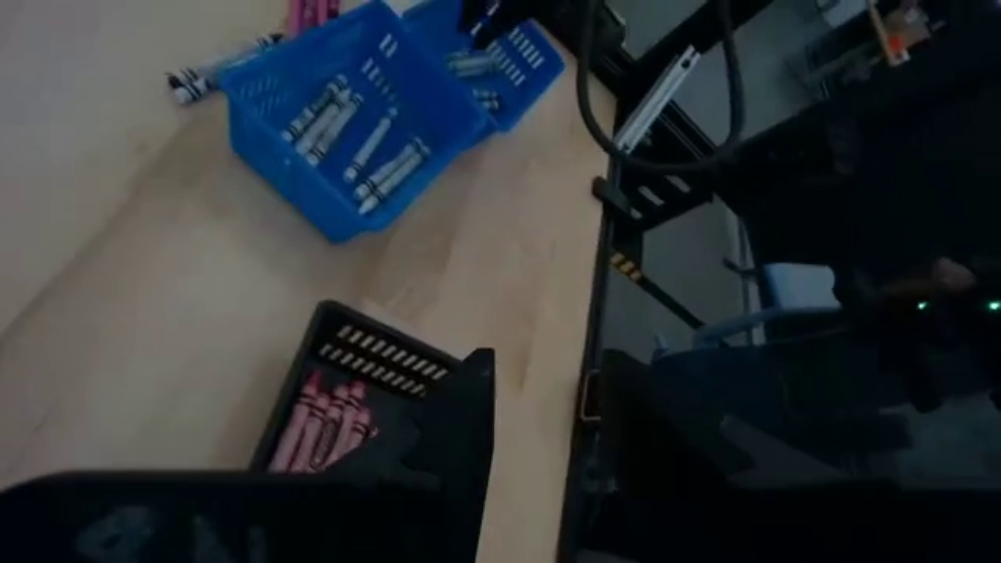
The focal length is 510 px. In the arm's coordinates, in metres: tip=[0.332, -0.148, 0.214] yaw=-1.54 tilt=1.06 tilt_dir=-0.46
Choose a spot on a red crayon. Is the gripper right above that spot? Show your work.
Red crayon: at (301, 423)
Spot straight below the gripper: (248, 488)
Error right in the image ≈ 0.015 m
Error up in the image ≈ 0.034 m
Image right, in the arm's axes = (cos(yaw), sin(yaw)) = (cos(-1.54), sin(-1.54)) = (0.031, -1.000)
Image up, in the arm's axes = (-sin(yaw), cos(yaw)) = (1.000, 0.031)
Move = error right * image right + error up * image up = 0.015 * (0.031, -1.000) + 0.034 * (1.000, 0.031) = (0.034, -0.014) m
Goal = tip + move = (0.332, -0.148) + (0.034, -0.014) = (0.366, -0.162) m
Length of the move = sqrt(0.034^2 + (-0.014)^2) = 0.037 m
Lined up (within 0.02 m)? 0.037 >= 0.02, so no
